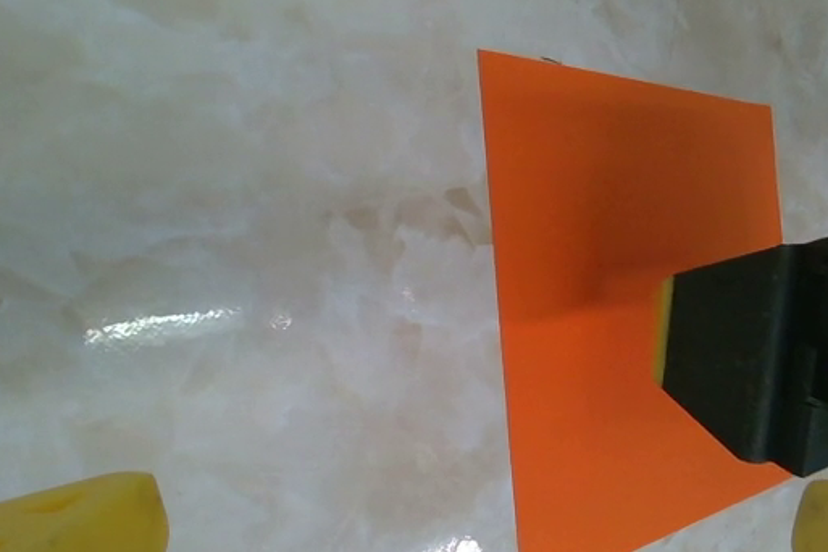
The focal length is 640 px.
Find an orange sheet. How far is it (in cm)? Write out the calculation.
Pixel: (627, 183)
Endpoints: (624, 79), (661, 536)
Apparent size = sqrt((661 - 624)^2 + (536 - 79)^2) = 458 px
Physical size ≈ 18.8 cm
Distance from the camera = focal length * physical size / apparent size = 640 * 18.8 / 458 = 26.3 cm
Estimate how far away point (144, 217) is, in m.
0.15
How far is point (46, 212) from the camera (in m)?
0.14
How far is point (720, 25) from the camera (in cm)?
30.7
